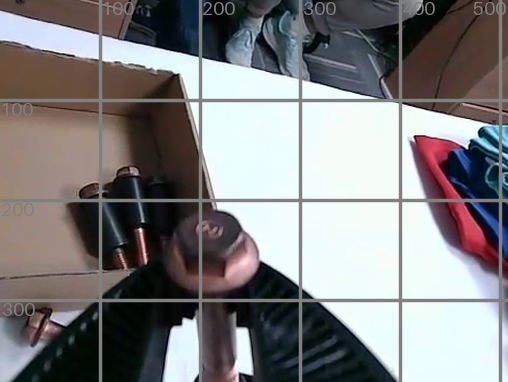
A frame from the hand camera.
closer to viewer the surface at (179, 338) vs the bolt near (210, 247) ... bolt near (210, 247)
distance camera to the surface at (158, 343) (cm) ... 10
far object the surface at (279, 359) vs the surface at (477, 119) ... surface at (477, 119)
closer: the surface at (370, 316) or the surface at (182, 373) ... surface at (182, 373)
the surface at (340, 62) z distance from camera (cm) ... 219
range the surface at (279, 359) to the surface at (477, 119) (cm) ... 225
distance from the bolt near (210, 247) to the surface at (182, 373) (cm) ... 20
